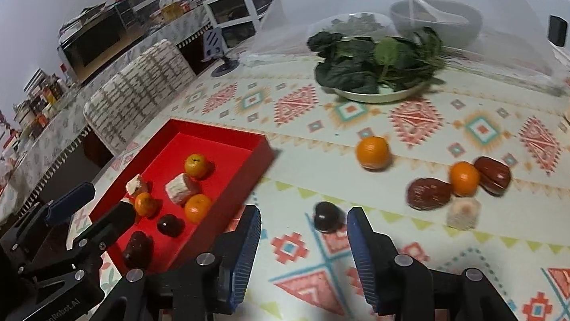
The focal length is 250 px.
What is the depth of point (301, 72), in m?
0.455
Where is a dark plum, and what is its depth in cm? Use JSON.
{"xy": [328, 217], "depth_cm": 20.8}
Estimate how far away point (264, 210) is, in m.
0.255
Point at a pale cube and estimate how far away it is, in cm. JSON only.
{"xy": [463, 212], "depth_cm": 16.3}
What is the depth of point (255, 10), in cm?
130.1
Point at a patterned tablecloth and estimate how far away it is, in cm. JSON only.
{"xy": [447, 250], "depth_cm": 17.1}
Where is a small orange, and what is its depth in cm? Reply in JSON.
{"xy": [464, 178], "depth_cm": 18.3}
